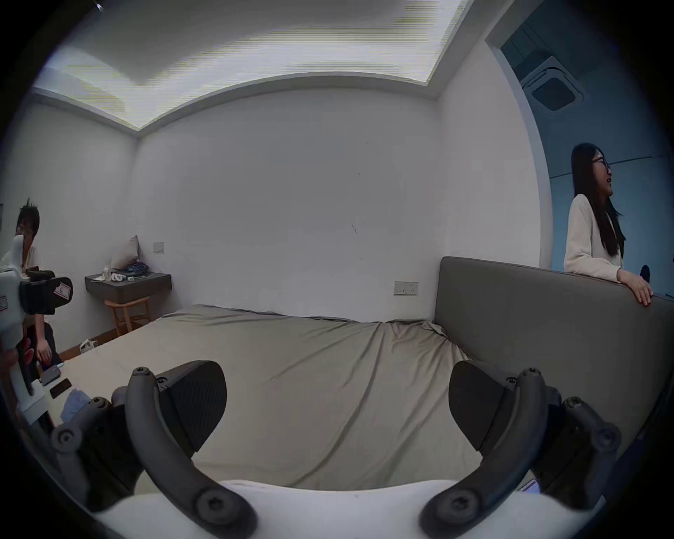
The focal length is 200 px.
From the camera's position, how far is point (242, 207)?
4.398 ft

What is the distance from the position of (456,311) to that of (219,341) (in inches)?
53.65

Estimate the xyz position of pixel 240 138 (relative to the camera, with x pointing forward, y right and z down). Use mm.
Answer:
(1268, -775, -1060)

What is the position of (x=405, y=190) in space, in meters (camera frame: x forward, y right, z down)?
(1.288, 0.485, -0.562)

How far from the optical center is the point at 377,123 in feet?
4.02

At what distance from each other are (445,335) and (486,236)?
65.8 cm

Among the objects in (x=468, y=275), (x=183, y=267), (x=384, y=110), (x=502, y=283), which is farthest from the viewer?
(x=183, y=267)

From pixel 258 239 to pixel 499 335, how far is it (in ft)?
5.07

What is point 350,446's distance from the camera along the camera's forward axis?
1.338 feet

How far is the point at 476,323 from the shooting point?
0.83 meters

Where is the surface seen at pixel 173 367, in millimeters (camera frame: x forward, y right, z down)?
(608, -713, 424)

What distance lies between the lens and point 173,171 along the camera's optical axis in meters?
1.31

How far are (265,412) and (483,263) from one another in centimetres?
112.0

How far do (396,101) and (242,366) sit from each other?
80.32 inches

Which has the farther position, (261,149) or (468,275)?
(261,149)

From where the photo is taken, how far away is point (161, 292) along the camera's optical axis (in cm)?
130.5

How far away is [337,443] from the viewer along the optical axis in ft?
1.37

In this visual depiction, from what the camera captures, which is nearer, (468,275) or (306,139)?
(468,275)

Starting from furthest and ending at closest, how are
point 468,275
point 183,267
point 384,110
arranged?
point 183,267 > point 384,110 > point 468,275

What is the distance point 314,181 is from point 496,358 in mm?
1476

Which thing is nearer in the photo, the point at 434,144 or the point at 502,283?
the point at 502,283

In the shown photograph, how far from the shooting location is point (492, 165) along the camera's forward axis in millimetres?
742

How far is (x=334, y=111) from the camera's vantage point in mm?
1222
